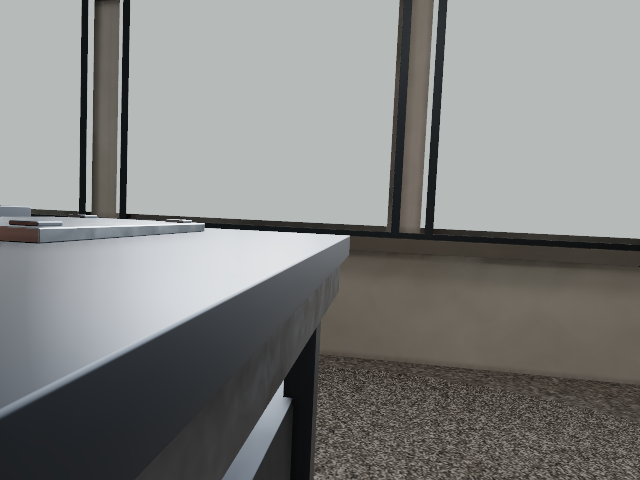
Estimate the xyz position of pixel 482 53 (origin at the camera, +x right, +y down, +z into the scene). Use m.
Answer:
(0.937, -1.075, 2.413)

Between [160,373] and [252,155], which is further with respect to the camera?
[252,155]

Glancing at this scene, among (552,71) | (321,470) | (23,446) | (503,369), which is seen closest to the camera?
(23,446)

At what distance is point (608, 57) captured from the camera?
7.596ft

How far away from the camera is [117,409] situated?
134 millimetres

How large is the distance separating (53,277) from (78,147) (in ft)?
9.934

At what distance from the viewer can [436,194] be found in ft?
8.175

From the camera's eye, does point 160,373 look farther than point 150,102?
No

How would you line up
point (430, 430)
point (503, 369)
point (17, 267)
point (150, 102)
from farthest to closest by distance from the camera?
point (150, 102)
point (503, 369)
point (430, 430)
point (17, 267)

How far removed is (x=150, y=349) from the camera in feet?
0.497

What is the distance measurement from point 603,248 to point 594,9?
4.349ft

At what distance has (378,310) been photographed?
8.648ft

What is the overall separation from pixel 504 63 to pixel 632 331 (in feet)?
5.618

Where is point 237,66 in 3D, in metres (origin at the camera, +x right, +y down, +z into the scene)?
(-0.519, -1.092, 2.635)

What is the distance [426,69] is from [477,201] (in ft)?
2.791

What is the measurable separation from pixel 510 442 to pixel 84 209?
9.291ft

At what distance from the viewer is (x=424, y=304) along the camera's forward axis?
259.1cm

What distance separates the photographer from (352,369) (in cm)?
246.8

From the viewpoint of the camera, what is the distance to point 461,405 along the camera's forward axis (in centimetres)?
205.1

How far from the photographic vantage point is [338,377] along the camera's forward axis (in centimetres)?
233.6

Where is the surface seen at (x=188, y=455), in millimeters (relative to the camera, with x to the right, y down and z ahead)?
(-73, 120, 234)

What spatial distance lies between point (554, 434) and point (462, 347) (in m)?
0.795

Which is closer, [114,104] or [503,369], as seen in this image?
[503,369]
